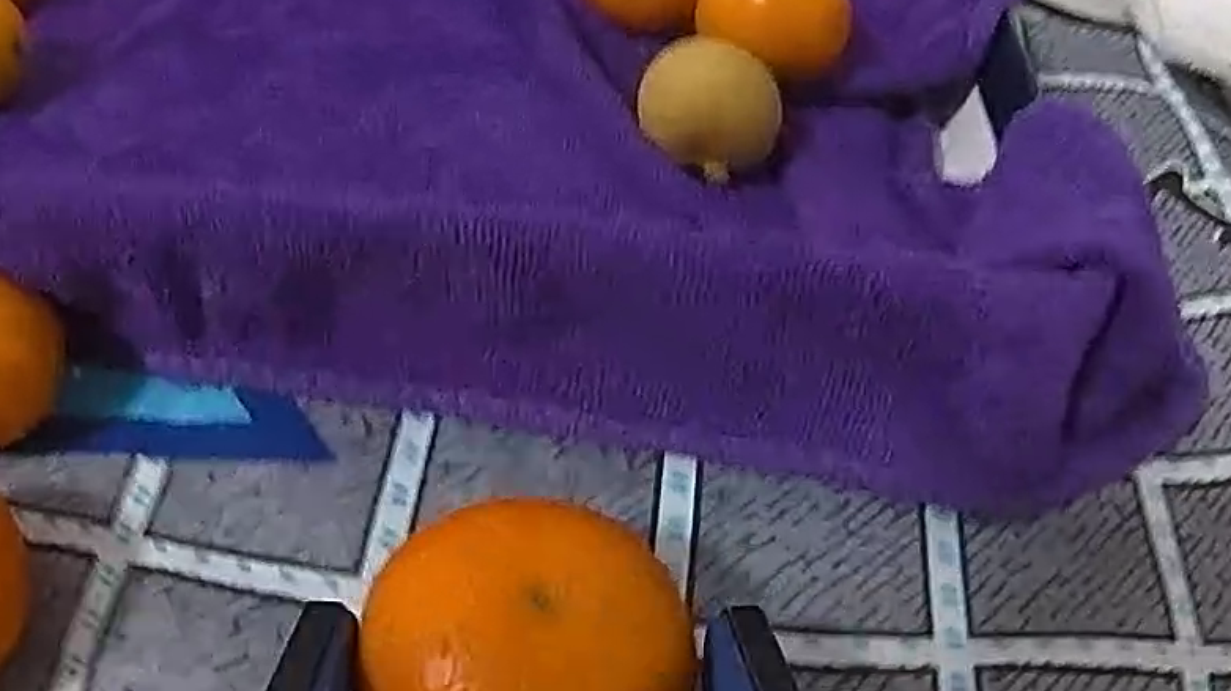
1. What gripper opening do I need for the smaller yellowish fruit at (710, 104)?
I'd say 0.029 meters.
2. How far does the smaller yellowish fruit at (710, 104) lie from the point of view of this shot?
The smaller yellowish fruit at (710, 104) sits about 0.174 meters away.
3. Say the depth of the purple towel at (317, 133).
That's 0.199 meters.
